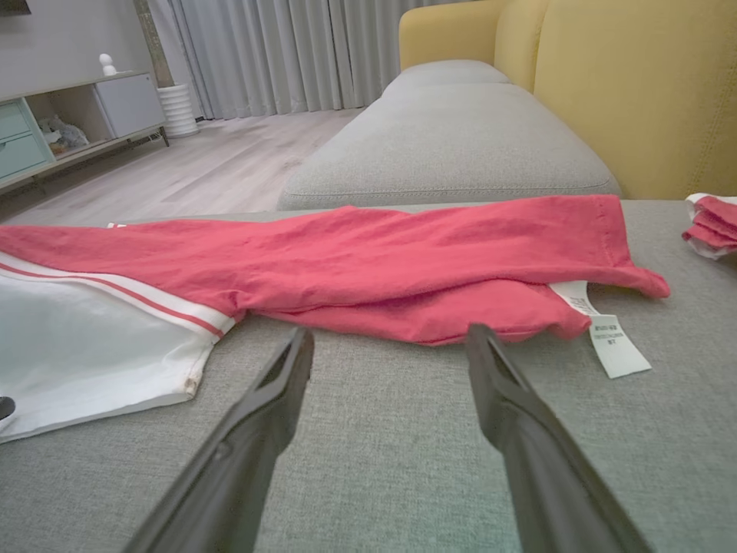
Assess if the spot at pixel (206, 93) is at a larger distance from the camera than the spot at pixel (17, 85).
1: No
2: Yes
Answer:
2
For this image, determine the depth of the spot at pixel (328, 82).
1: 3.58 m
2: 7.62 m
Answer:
1
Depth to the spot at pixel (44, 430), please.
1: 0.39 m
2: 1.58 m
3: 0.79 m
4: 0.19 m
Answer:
4
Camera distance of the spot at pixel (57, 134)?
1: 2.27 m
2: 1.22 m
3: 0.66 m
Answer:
1
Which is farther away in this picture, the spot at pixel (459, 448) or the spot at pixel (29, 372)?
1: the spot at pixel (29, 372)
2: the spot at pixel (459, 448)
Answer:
1
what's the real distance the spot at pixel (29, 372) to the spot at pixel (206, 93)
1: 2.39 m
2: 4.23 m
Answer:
2
